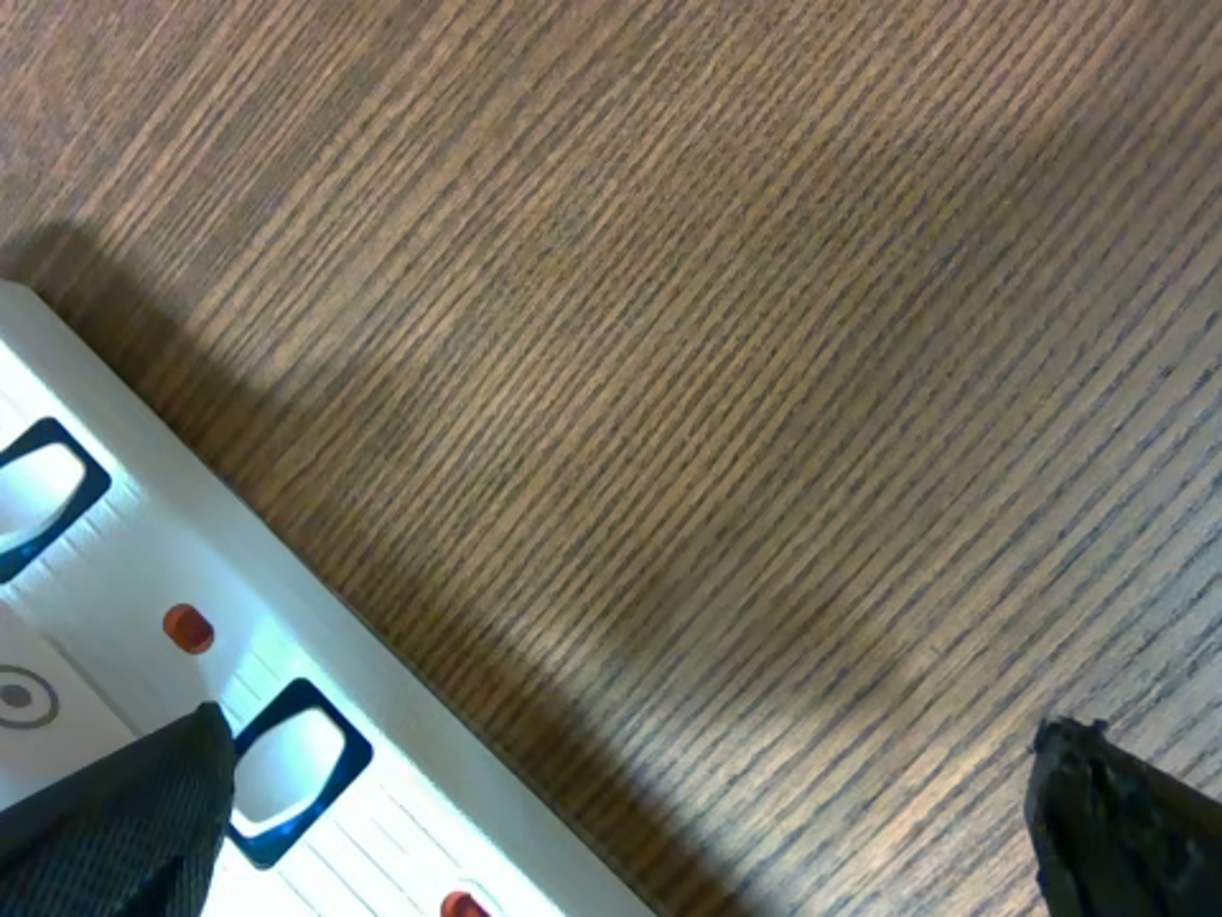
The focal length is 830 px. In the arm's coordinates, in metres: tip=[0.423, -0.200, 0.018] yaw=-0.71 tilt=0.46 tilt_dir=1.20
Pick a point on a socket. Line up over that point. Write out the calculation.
Socket: pixel (47, 599)
Going straight down, the gripper lands at: (662, 694)
Error right in the image ≈ -0.082 m
Error up in the image ≈ 0.015 m
Image right, in the arm's axes = (cos(yaw), sin(yaw)) = (cos(-0.71), sin(-0.71)) = (0.758, -0.652)
Image up, in the arm's axes = (-sin(yaw), cos(yaw)) = (0.652, 0.758)
Move = error right · image right + error up · image up = -0.082 · (0.758, -0.652) + 0.015 · (0.652, 0.758) = (-0.052, 0.065) m
Goal = tip + move = (0.423, -0.200) + (-0.052, 0.065) = (0.371, -0.135) m
Length of the move = √((-0.052)² + 0.065²) = 0.083 m
Lined up before the move (within 0.02 m)? 0.083 ≥ 0.02, so no
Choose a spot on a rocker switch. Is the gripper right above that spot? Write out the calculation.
Rocker switch: pixel (296, 760)
Going straight down, the gripper lands at: (662, 694)
Error right in the image ≈ -0.046 m
Error up in the image ≈ -0.005 m
Image right, in the arm's axes = (cos(yaw), sin(yaw)) = (cos(-0.71), sin(-0.71)) = (0.758, -0.652)
Image up, in the arm's axes = (-sin(yaw), cos(yaw)) = (0.652, 0.758)
Move = error right · image right + error up · image up = -0.046 · (0.758, -0.652) + (-0.005) · (0.652, 0.758) = (-0.038, 0.026) m
Goal = tip + move = (0.423, -0.200) + (-0.038, 0.026) = (0.385, -0.174) m
Length of the move = √((-0.038)² + 0.026²) = 0.046 m
Lined up (within 0.02 m)? 0.046 ≥ 0.02, so no
